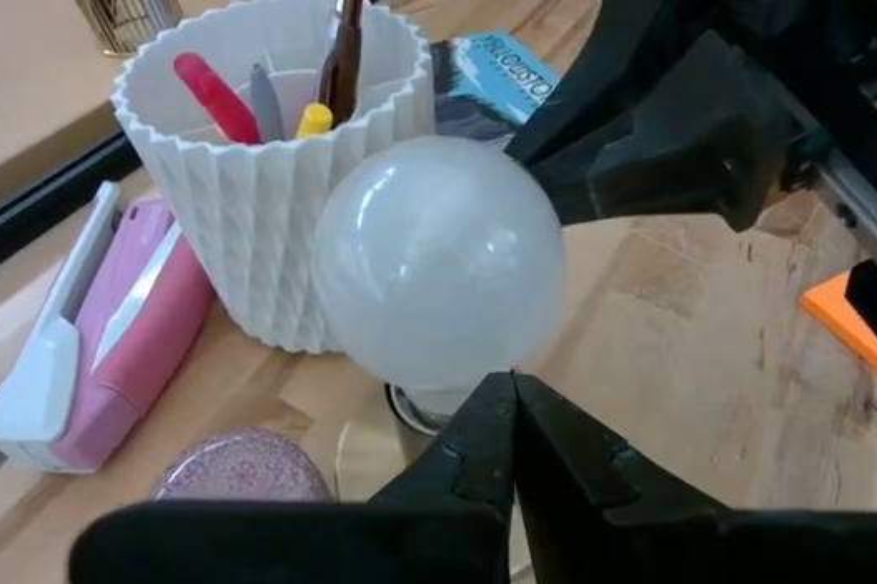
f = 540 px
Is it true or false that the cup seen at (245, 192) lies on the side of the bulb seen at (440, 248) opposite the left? False
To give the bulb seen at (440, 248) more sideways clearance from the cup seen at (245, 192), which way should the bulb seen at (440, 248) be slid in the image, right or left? Right
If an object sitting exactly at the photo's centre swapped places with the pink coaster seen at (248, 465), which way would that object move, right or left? Left
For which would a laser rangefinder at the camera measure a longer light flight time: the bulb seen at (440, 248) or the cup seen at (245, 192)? The cup
